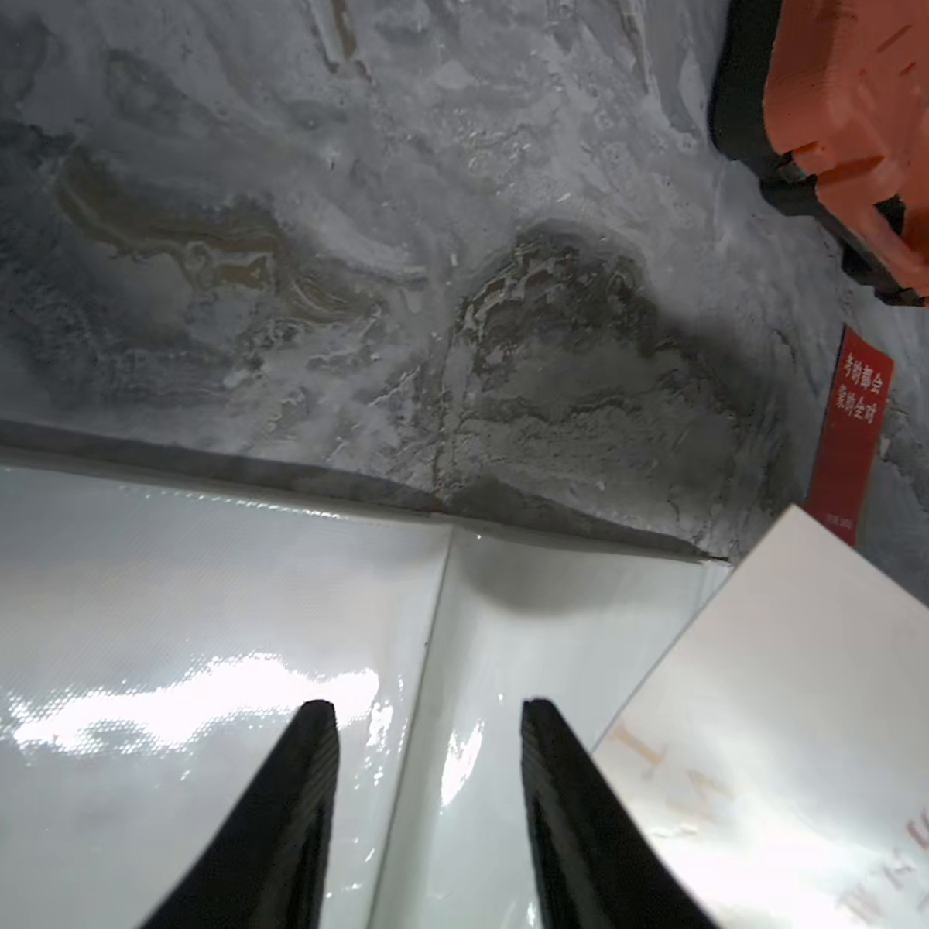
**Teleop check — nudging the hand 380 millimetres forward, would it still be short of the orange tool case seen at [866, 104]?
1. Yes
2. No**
2

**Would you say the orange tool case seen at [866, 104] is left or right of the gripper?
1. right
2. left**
1

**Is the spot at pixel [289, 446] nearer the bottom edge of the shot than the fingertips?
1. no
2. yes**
1

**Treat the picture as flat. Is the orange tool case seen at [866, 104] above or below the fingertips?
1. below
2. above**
2

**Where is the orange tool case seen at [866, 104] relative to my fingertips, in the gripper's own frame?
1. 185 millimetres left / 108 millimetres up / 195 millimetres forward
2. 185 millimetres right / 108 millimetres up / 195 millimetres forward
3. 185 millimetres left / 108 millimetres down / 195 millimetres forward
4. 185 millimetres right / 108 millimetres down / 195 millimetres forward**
2

